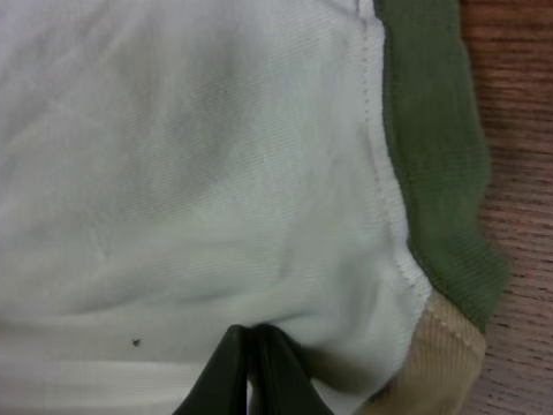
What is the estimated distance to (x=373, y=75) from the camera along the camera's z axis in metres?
0.084

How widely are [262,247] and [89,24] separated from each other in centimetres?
7.6

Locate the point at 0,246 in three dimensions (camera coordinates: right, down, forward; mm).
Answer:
(-85, 12, 111)

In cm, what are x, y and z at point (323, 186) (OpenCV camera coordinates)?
(1.1, -0.5, 9.1)

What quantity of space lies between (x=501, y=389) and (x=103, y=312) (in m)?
0.106

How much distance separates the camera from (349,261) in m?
0.091

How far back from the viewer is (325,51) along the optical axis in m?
0.087

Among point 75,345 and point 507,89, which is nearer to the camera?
point 507,89

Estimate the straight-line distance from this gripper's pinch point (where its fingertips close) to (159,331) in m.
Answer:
0.030

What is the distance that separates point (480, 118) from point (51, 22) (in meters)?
0.114

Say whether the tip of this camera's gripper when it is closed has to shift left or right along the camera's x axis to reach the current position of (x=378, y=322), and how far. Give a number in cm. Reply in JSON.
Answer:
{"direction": "right", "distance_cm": 2.9}

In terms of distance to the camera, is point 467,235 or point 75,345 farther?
point 75,345

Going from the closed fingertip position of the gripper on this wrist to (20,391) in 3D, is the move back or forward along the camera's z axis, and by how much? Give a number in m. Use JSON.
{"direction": "forward", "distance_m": 0.024}

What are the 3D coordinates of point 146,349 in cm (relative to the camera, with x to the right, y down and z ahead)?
(-3.7, 4.1, 10.6)

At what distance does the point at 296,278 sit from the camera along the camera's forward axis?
94mm

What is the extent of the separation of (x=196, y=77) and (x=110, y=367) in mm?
87

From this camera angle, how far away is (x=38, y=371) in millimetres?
115

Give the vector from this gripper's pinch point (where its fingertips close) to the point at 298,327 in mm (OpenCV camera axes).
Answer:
(10, -4, 0)

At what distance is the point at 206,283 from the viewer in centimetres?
9.9

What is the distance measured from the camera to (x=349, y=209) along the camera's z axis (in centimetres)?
9.0

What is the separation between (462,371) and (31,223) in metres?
0.123

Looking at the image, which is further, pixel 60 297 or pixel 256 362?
pixel 60 297

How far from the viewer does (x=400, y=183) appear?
0.283 feet

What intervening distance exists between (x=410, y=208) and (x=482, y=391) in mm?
47

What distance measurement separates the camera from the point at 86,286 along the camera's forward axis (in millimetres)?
106
